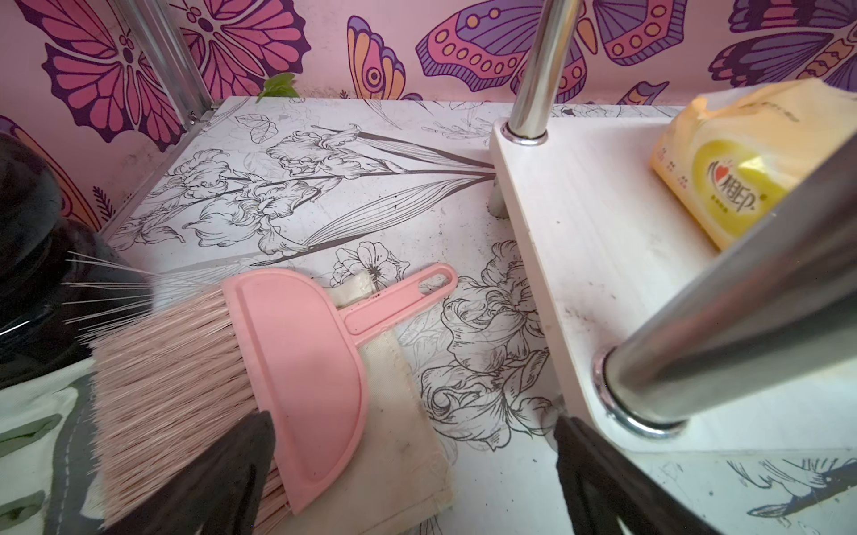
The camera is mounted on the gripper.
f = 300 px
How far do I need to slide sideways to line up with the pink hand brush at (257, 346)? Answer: 83 millimeters to the left, more or less.
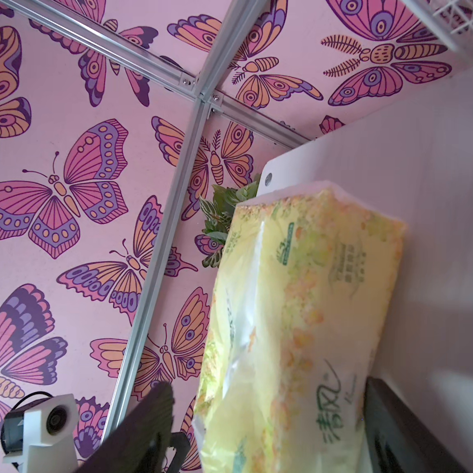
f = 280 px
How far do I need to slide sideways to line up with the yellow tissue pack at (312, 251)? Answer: 15 millimeters to the right, more or less.
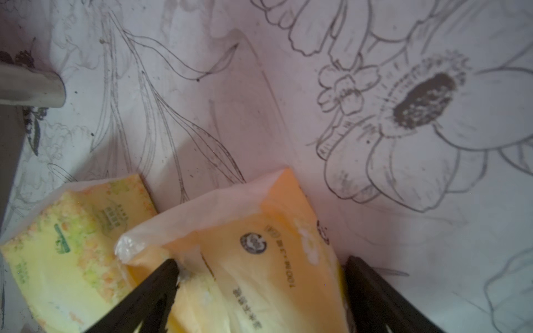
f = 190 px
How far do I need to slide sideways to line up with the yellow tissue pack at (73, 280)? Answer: 102 millimeters to the left, more or less.
